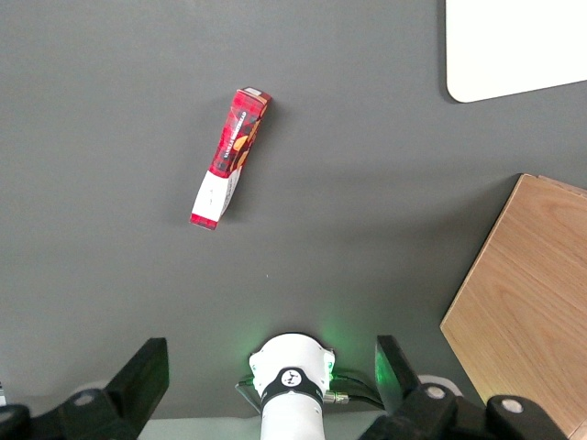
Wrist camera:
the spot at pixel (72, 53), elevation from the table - 0.0 centimeters.
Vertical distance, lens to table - 59.6 centimeters.
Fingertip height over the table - 47.0 centimeters.
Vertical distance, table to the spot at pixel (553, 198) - 10.4 centimeters.
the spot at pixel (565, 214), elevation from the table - 13.9 centimeters.
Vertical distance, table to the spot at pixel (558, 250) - 16.5 centimeters.
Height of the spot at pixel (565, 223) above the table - 14.9 centimeters.
